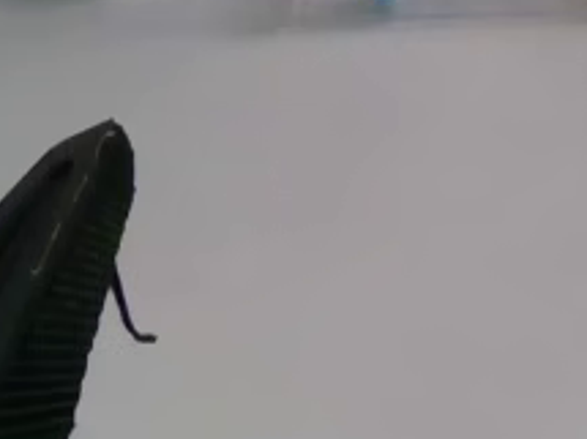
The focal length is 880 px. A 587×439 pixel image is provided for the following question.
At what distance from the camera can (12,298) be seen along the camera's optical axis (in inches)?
3.39

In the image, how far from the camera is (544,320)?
0.318 m

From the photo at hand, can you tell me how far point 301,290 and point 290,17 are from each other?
210 mm

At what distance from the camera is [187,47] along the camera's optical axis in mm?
484

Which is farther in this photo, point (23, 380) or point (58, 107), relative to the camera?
point (58, 107)

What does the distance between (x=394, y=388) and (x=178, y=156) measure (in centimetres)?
16.4

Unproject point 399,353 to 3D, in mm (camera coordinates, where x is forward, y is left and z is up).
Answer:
(314, -39, -47)

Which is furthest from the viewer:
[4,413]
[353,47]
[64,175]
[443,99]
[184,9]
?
[184,9]

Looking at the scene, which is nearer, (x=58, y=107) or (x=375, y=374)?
(x=375, y=374)

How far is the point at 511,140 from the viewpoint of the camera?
0.398 m

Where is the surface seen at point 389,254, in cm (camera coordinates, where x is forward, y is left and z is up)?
(35.0, -3.9, -1.4)

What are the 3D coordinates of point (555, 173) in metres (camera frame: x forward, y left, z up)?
(0.378, -0.116, 0.020)

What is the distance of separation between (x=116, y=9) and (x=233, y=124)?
145 millimetres

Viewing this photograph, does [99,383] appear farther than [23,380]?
Yes

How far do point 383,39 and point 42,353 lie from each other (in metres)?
0.409

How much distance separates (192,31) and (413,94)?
138mm

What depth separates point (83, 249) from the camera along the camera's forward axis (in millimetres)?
100

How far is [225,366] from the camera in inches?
12.53

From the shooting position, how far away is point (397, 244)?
1.165ft

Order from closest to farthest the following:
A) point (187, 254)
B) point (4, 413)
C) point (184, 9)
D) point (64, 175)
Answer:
point (4, 413), point (64, 175), point (187, 254), point (184, 9)

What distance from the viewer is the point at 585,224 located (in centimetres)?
35.3

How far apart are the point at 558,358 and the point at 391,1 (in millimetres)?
255

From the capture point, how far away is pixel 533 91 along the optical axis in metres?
0.425
